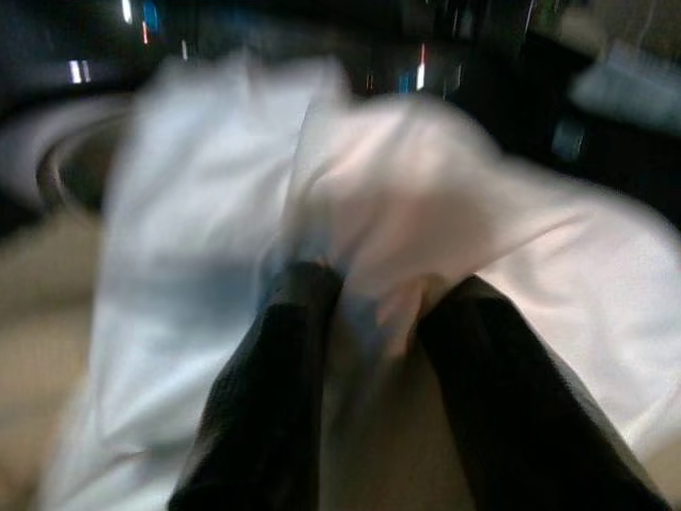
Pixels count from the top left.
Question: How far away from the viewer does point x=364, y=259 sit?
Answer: 0.088 m

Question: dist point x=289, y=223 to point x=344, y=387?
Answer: 0.042 m

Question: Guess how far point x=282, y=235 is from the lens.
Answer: 0.105 m

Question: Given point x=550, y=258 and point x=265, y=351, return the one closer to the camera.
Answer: Point x=265, y=351

